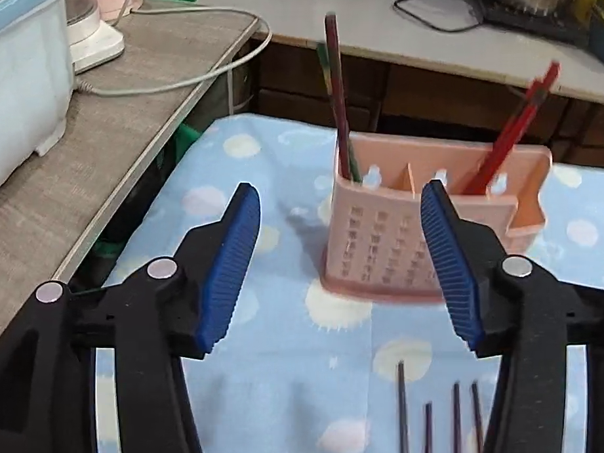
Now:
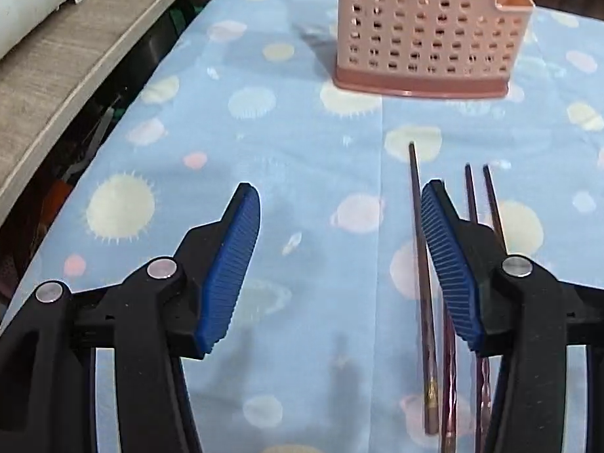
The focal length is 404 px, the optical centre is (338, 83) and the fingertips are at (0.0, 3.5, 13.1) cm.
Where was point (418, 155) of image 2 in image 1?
[407, 376]
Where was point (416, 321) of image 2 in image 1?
out of view
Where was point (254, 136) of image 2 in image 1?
[235, 350]
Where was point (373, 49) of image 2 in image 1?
[366, 266]
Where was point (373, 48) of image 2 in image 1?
[366, 265]
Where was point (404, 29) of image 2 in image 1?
[403, 253]
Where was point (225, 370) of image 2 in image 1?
out of view
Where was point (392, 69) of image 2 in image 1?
[385, 283]
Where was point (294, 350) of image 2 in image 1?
out of view
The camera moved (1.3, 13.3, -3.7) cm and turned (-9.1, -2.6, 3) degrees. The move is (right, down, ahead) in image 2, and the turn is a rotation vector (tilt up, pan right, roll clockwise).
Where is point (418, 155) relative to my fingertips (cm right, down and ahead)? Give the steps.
Same point in image 1: (407, 376)
Lens distortion: too large to triangulate
Estimated depth ≈ 34.1 cm
Right of the camera ≈ 7.0 cm
Down from the camera ≈ 6.2 cm
Offset = (right, down, depth) - fingertips = (7.0, 6.2, 34.1) - (0.0, 3.5, 13.1) = (7.0, 2.7, 21.0) cm
If I closed now, would that point be between the fingertips? no
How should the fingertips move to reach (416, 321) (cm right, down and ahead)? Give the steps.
Same point in image 1: out of view, so can't triangulate
Estimated depth ≈ 23.2 cm
Right of the camera ≈ 5.2 cm
Down from the camera ≈ 15.8 cm
Offset = (right, down, depth) - fingertips = (5.2, 15.8, 23.2) - (0.0, 3.5, 13.1) = (5.2, 12.3, 10.1) cm
If I closed now, would that point be between the fingertips? no
